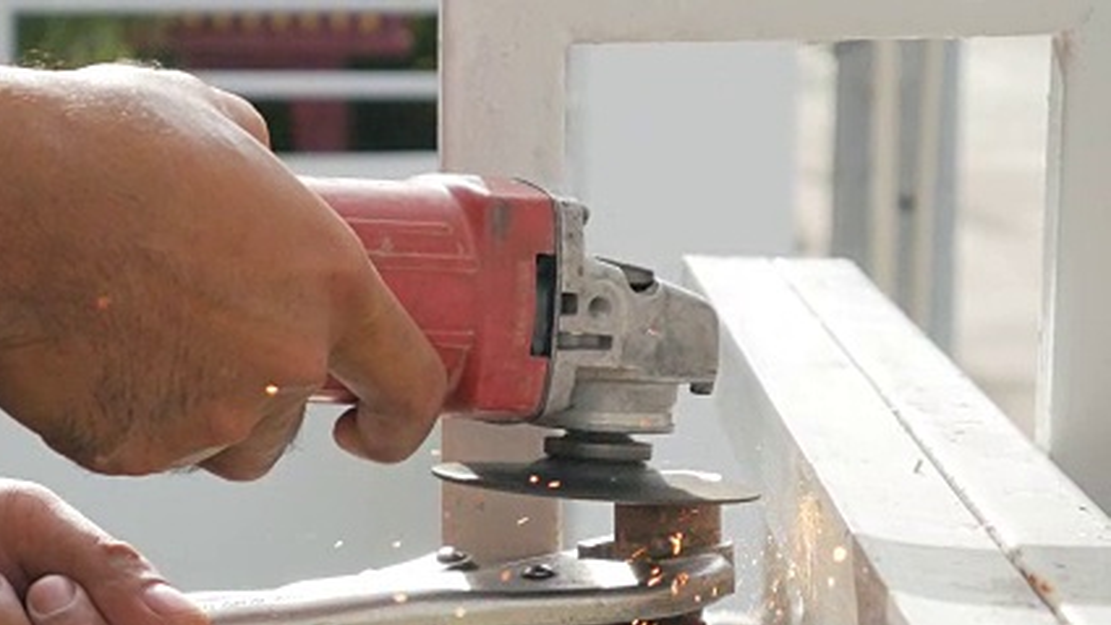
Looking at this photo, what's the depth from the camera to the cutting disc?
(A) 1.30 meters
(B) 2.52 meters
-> A
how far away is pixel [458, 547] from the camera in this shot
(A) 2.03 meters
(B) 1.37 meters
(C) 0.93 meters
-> B
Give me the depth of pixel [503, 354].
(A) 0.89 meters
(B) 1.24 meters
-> B
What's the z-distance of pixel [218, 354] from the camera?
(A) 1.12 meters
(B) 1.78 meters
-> A
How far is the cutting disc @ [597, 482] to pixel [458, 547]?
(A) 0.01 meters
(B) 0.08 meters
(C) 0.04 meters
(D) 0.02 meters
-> B
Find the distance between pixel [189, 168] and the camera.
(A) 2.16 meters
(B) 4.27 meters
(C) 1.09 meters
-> C
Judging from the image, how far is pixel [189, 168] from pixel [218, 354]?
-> 0.06 meters.
